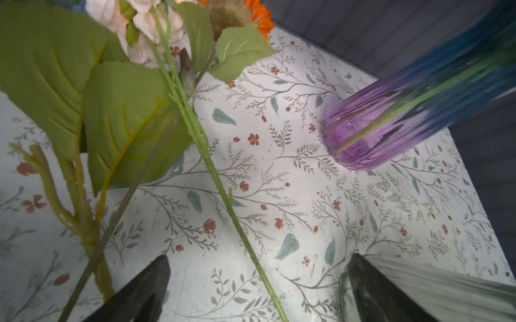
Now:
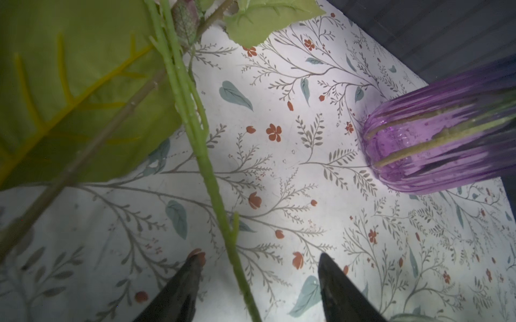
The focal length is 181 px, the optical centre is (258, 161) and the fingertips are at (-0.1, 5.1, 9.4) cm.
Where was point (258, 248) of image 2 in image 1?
[250, 217]
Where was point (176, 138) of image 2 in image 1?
[188, 151]
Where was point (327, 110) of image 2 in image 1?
[293, 117]
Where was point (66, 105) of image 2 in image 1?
[128, 140]
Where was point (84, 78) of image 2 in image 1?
[134, 123]
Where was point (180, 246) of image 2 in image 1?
[198, 218]
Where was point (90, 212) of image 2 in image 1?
[144, 201]
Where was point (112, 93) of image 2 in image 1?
[149, 129]
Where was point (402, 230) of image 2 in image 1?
[362, 199]
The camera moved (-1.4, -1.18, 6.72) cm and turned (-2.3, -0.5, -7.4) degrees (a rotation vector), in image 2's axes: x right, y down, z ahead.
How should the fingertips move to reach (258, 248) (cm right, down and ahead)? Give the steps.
Same point in image 1: (250, 217)
Lens distortion: small
Without the rotation = (250, 217) rotated by (2.3, 0.5, 7.4) degrees = (245, 208)
Shift in y = 208 - 248 = -40 px
Pixels from centre = 208 - 161 = 47 px
Depth = (focal length * move down - pixels from centre * move ahead) / shift = (181 * (-1.18) - 47 * 6.72) / (-40) = (-213.58 - 315.84) / (-40) = -529.42 / (-40) = 13.2 cm
Right of the camera ≈ 0.0 cm
Down from the camera ≈ 6.0 cm
Offset = (right, down, depth) - fingertips = (0.0, 6.0, 13.2) - (-0.1, 5.1, 9.4) = (0.1, 0.9, 3.8) cm
Would closing now pinch that exact spot? no
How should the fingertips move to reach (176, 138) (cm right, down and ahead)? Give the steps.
Same point in image 1: (188, 151)
Lens distortion: small
Without the rotation = (188, 151) rotated by (2.3, 0.5, 7.4) degrees = (192, 135)
Shift in x = 192 - 176 = 16 px
Pixels from centre = 192 - 258 = -66 px
Depth = (focal length * move right - pixels from centre * move ahead) / shift = (181 * (-1.4) - (-66) * 6.72) / 16 = (-253.4 - (-443.52)) / 16 = 190.12 / 16 = 11.9 cm
Right of the camera = (x - centre x) * depth / focal length = (176 - 258) * 11.9 / 181 = -5.4 cm
Down from the camera = (y - centre y) * depth / focal length = (138 - 161) * 11.9 / 181 = -1.5 cm
Offset = (right, down, depth) - fingertips = (-5.4, -1.5, 11.9) - (-0.1, 5.1, 9.4) = (-5.3, -6.6, 2.5) cm
Would closing now pinch that exact spot? no
